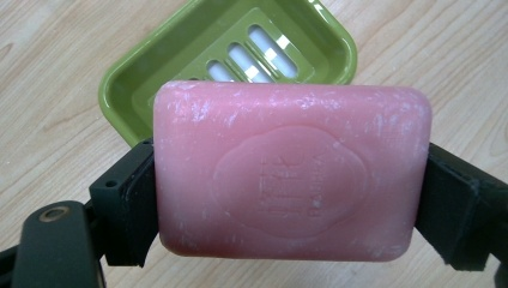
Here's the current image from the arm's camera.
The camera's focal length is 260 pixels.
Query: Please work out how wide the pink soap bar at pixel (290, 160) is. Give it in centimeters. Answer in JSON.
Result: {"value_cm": 4.9}
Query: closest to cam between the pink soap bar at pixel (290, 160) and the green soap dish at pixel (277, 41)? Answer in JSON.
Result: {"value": "pink soap bar"}
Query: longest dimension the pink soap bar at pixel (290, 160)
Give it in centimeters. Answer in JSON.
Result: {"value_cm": 7.5}
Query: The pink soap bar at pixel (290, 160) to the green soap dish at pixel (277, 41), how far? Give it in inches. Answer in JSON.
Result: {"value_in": 4.5}
